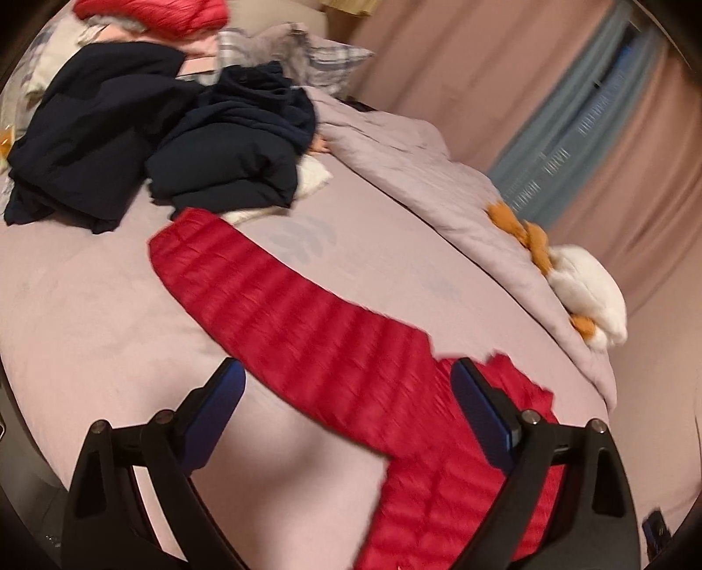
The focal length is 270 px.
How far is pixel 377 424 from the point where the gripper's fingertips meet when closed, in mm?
111

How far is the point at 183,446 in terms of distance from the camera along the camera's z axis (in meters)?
0.056

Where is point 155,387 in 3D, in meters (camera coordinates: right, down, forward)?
(-0.161, 0.082, 0.169)

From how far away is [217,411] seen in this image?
8.0 cm

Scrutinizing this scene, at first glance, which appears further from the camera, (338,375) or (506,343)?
(506,343)

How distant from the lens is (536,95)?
0.773 meters

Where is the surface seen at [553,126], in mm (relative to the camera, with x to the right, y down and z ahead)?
(938, -745, 809)

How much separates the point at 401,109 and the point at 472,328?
119.8 cm

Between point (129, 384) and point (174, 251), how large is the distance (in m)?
0.139

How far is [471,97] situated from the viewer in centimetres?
94.8

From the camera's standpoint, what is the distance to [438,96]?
1017 millimetres

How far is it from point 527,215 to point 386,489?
1407 mm

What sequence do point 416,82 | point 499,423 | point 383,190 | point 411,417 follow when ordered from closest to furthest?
point 499,423 → point 411,417 → point 383,190 → point 416,82

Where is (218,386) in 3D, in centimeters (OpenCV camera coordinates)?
(-4.8, 3.5, 8.5)

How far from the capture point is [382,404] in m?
0.216

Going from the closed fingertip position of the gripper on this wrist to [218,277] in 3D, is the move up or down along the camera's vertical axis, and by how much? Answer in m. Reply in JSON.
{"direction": "up", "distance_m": 0.045}

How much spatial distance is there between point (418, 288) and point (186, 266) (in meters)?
0.332

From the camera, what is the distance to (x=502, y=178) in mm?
1102

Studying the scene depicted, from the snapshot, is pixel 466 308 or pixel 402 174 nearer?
pixel 466 308

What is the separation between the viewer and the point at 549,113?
30.76 inches

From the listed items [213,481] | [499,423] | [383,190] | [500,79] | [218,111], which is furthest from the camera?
[500,79]

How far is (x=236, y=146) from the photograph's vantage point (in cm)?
31.1

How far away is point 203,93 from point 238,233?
0.273 m

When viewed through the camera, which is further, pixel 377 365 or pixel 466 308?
pixel 466 308

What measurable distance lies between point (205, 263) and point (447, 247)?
1.646ft

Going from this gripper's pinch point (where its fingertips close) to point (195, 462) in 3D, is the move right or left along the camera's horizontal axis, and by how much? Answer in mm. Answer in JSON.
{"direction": "left", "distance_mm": 47}

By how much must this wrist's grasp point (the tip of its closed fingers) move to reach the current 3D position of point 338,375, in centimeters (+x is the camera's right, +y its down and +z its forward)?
(-0.9, 4.0, 9.3)
